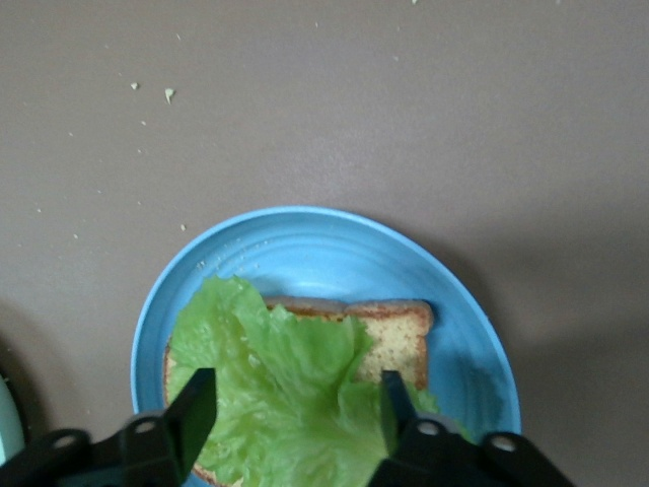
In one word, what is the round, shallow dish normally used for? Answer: Serving
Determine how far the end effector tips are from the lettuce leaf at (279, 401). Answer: approximately 1.9 cm
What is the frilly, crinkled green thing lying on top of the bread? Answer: It is a leaf of lettuce.
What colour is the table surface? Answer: Greyish brown
